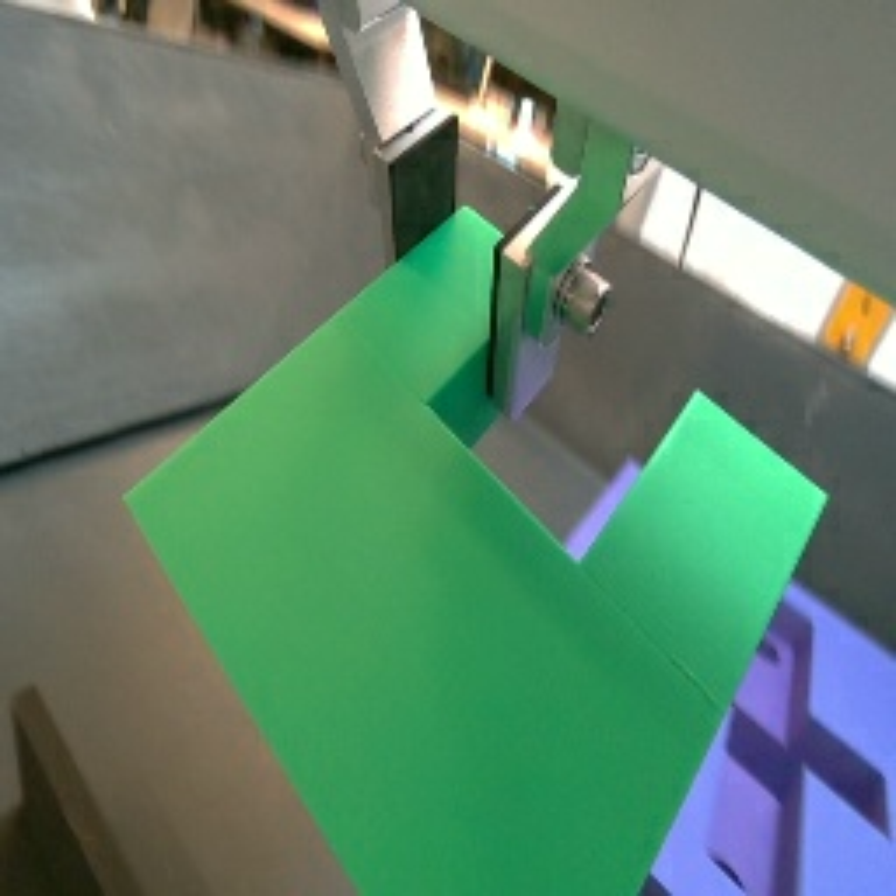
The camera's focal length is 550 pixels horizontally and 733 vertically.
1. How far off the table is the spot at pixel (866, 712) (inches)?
Relative to the table, the height of the spot at pixel (866, 712) is 2.1 inches.
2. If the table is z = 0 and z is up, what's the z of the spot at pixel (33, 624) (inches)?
Measured up from the table, the spot at pixel (33, 624) is at 0.0 inches.
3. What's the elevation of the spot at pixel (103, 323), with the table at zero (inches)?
Relative to the table, the height of the spot at pixel (103, 323) is 1.6 inches.
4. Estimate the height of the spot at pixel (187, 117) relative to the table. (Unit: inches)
The spot at pixel (187, 117) is 4.5 inches above the table.
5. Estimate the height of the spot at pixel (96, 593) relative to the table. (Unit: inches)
Measured up from the table, the spot at pixel (96, 593) is at 0.0 inches.
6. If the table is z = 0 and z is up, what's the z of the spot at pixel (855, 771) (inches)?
Relative to the table, the height of the spot at pixel (855, 771) is 1.8 inches.
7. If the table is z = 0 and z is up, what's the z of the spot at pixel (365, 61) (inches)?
Relative to the table, the height of the spot at pixel (365, 61) is 8.1 inches.
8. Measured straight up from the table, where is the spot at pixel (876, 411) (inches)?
Relative to the table, the height of the spot at pixel (876, 411) is 5.1 inches.
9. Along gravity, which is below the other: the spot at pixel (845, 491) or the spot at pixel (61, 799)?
The one that's lower is the spot at pixel (61, 799).
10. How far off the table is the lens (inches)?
The lens's height over the table is 8.6 inches.
